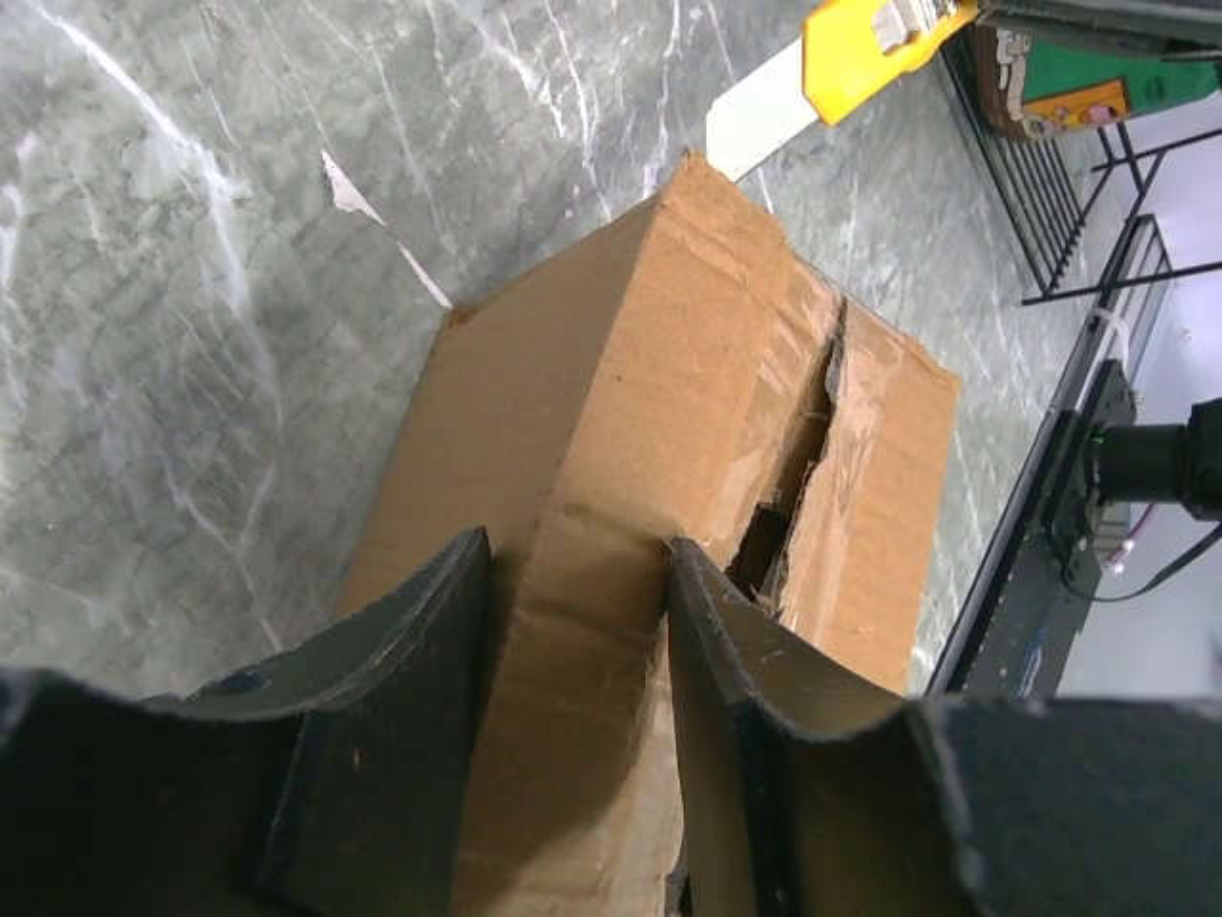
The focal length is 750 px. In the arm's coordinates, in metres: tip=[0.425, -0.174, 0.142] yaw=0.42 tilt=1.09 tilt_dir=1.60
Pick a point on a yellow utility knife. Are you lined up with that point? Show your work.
Yellow utility knife: at (854, 46)
Spot straight below the gripper: (578, 552)
Error right in the image ≈ 0.047 m
Error up in the image ≈ 0.107 m
Image right, in the arm's axes = (cos(yaw), sin(yaw)) = (cos(0.42), sin(0.42)) = (0.913, 0.408)
Image up, in the arm's axes = (-sin(yaw), cos(yaw)) = (-0.408, 0.913)
Move = error right * image right + error up * image up = 0.047 * (0.913, 0.408) + 0.107 * (-0.408, 0.913) = (-0.001, 0.117) m
Target = tip + move = (0.425, -0.174) + (-0.001, 0.117) = (0.424, -0.057) m
Distance to move = sqrt((-0.001)^2 + 0.117^2) = 0.117 m
Lined up (within 0.02 m)? 0.117 >= 0.02, so no
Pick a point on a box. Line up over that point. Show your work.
Box: at (631, 400)
Spot straight below the gripper: (578, 552)
Error right in the image ≈ 0.004 m
Error up in the image ≈ 0.029 m
Image right, in the arm's axes = (cos(yaw), sin(yaw)) = (cos(0.42), sin(0.42)) = (0.913, 0.408)
Image up, in the arm's axes = (-sin(yaw), cos(yaw)) = (-0.408, 0.913)
Move = error right * image right + error up * image up = 0.004 * (0.913, 0.408) + 0.029 * (-0.408, 0.913) = (-0.008, 0.028) m
Target = tip + move = (0.425, -0.174) + (-0.008, 0.028) = (0.417, -0.146) m
Distance to move = sqrt((-0.008)^2 + 0.028^2) = 0.029 m
Lined up before moving (within 0.02 m)? 0.029 >= 0.02, so no
